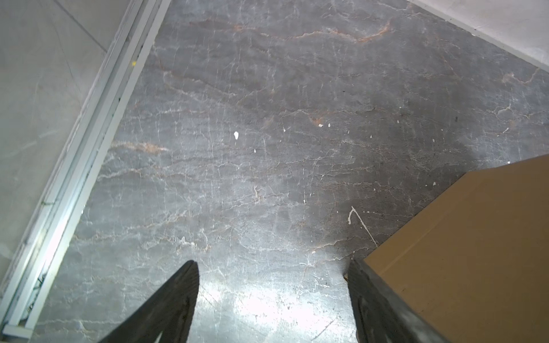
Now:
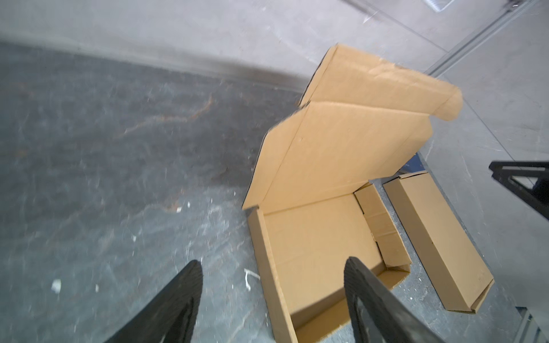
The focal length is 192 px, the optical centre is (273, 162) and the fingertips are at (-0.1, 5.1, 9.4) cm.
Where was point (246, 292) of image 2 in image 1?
[345, 223]
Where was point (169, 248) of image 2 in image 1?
[304, 152]
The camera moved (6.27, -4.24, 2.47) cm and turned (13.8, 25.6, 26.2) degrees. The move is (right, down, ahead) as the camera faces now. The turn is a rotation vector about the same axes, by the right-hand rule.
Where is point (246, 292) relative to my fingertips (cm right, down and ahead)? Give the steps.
Same point in image 1: (345, 223)
Lens distortion: small
With the camera's turn undone = (345, 223) rotated by (-13.8, -25.6, -26.2) degrees = (290, 249)
Disparity in x = 290 - 246 = 44 px
Pixels from centre = 290 - 273 = 17 px
Depth = (focal length * move right - pixels from centre * move ahead) / disparity = (192 * 6.27 - 17 * 2.47) / 44 = (1203.84 - 41.99) / 44 = 1161.85 / 44 = 26.4 cm
Right of the camera ≈ -3.8 cm
Down from the camera ≈ 16.7 cm
From the fingertips = (right, down, depth) - fingertips = (-3.8, 16.7, 26.4) - (-0.1, 5.1, 9.4) = (-3.7, 11.6, 17.0) cm
Between the fingers? no
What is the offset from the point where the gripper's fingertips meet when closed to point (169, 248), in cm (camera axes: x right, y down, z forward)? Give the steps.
Same point in image 1: (304, 152)
Lens distortion: small
With the camera's turn undone = (304, 152) rotated by (-13.8, -25.6, -26.2) degrees = (222, 205)
Disparity in x = 222 - 169 = 53 px
Pixels from centre = 222 - 273 = -51 px
Depth = (focal length * move right - pixels from centre * move ahead) / disparity = (192 * 6.27 - (-51) * 2.47) / 53 = (1203.84 - (-125.97)) / 53 = 1329.81 / 53 = 25.1 cm
Right of the camera ≈ -13.6 cm
Down from the camera ≈ 10.5 cm
From the fingertips = (right, down, depth) - fingertips = (-13.6, 10.5, 25.1) - (-0.1, 5.1, 9.4) = (-13.5, 5.4, 15.7) cm
Between the fingers? no
